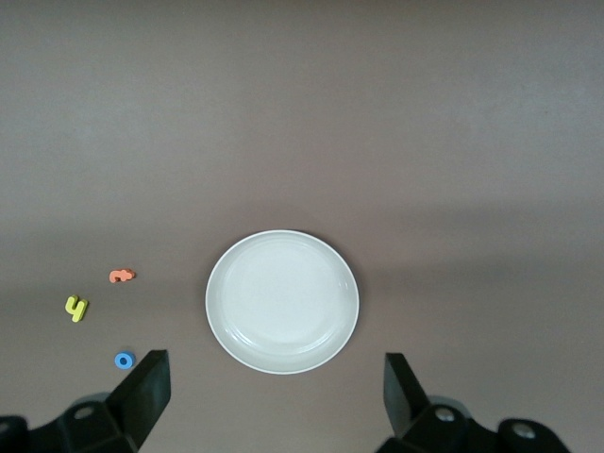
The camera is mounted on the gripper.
- what's the real distance point [246, 268] to point [11, 168]
Answer in metres. Roughly is fine.
- About 0.33 m.
- What's the 3D distance point [240, 271] to the empty beige plate at [282, 302]? Answer in metres. Roughly is fine.
- About 0.07 m.
- How far into the scene is point [412, 380], counting from the camera? Answer in metres. Roughly is fine.
- About 0.12 m.
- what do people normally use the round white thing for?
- it's a plate, so it's normally used for serving or eating food.
- Give the depth of the empty beige plate at [282, 302] relative to the camera. Answer in metres. Roughly is fine.
- About 0.49 m.
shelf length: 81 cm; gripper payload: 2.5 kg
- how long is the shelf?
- the shelf is 81 cm long.
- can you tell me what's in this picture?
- a white plate sits on a plain greyish surface with three small colourful pieces to its left and two dark gripper fingers at the bottom.
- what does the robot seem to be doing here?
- it looks like it's getting ready to pick up small colourful pieces, maybe to put them on the plate.
